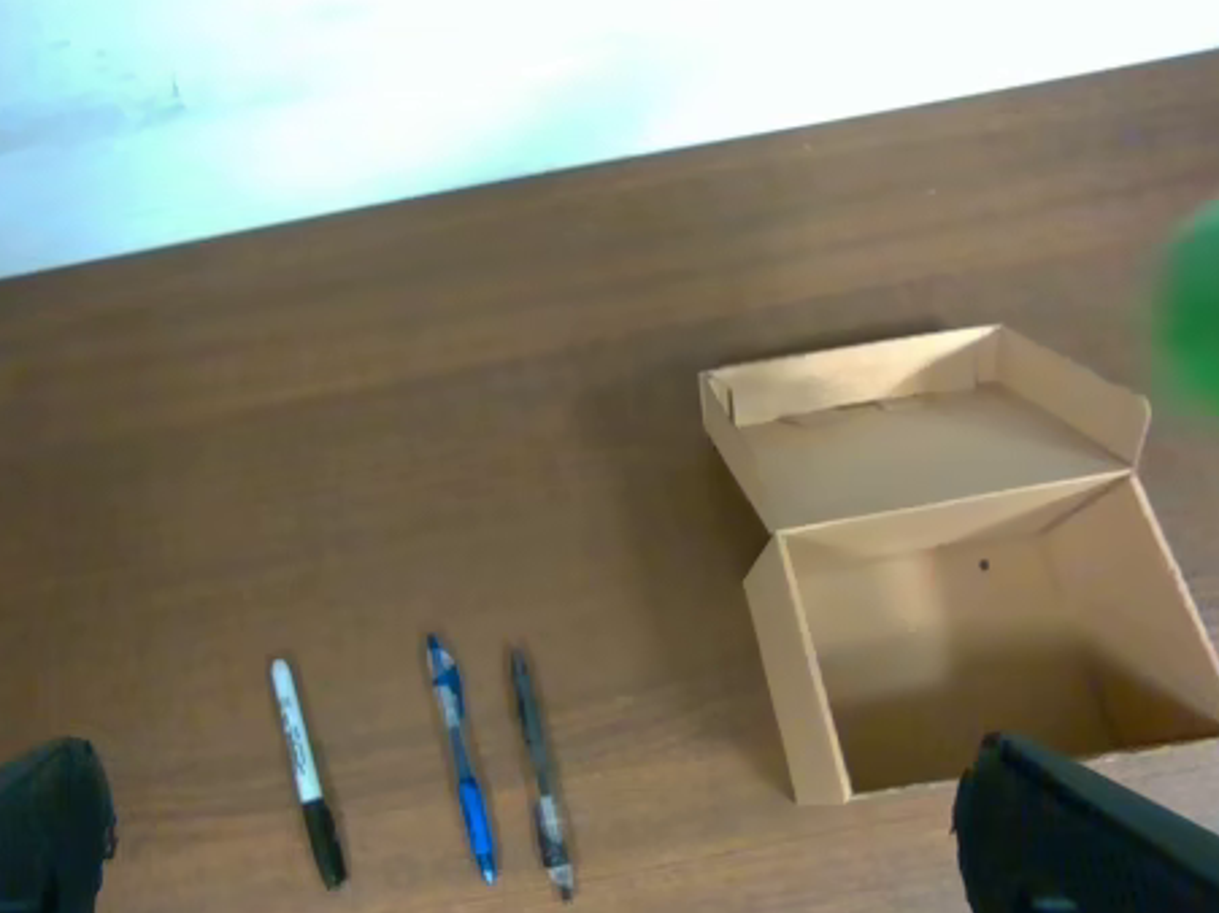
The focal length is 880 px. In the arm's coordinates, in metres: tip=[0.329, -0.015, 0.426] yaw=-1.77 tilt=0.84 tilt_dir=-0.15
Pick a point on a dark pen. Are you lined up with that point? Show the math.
Dark pen: at (550, 811)
Going straight down, the gripper lands at: (592, 819)
Gap right in the image ≈ -0.024 m
Gap up in the image ≈ 0.004 m
Image right, in the arm's axes = (cos(yaw), sin(yaw)) = (cos(-1.77), sin(-1.77)) = (-0.198, -0.980)
Image up, in the arm's axes = (-sin(yaw), cos(yaw)) = (0.980, -0.198)
Move = gap right · image right + gap up · image up = -0.024 · (-0.198, -0.980) + 0.004 · (0.980, -0.198) = (0.009, 0.023) m
New position = tip + move = (0.329, -0.015) + (0.009, 0.023) = (0.338, 0.008) m
Length of the move = √(0.009² + 0.023²) = 0.025 m
Lined up (within 0.02 m)? 0.025 ≥ 0.02, so no
